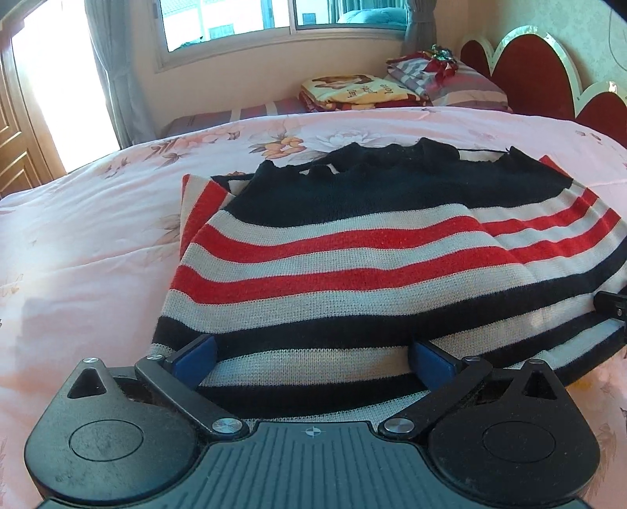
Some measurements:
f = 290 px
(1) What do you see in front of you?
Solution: A striped garment lies on a bed with a pale pink floral cover, with a window, curtains and folded bedding in the background.
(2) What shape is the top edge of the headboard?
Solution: Scalloped, with rounded arches
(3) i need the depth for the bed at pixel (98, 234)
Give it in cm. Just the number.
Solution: 25.4
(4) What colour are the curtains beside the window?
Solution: Grey
